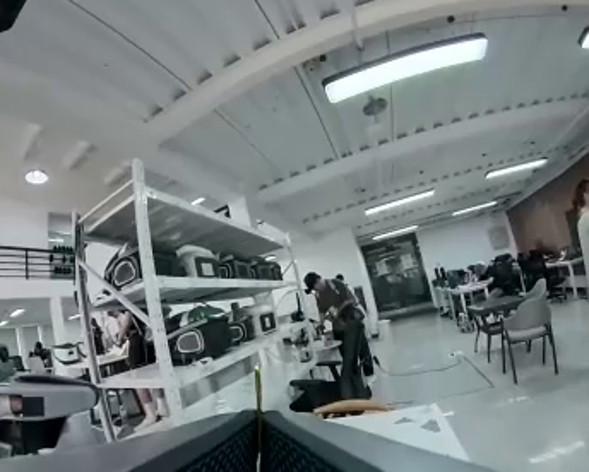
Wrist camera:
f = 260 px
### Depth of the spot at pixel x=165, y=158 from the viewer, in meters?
2.14 metres

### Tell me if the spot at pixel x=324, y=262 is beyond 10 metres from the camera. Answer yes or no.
No

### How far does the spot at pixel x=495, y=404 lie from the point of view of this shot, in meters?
1.60 metres

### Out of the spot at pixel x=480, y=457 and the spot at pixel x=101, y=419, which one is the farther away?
The spot at pixel x=480, y=457

